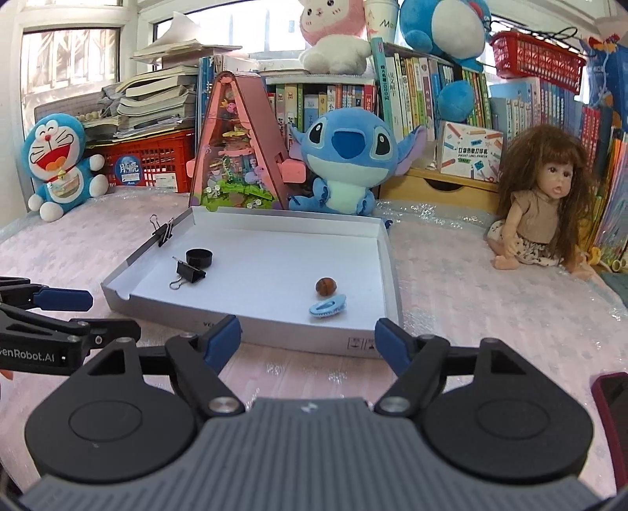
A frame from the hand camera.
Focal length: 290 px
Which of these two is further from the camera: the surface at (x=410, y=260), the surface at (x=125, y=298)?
the surface at (x=410, y=260)

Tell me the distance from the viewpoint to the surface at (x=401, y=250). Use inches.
16.0 inches

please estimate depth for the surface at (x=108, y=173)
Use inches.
24.0 inches

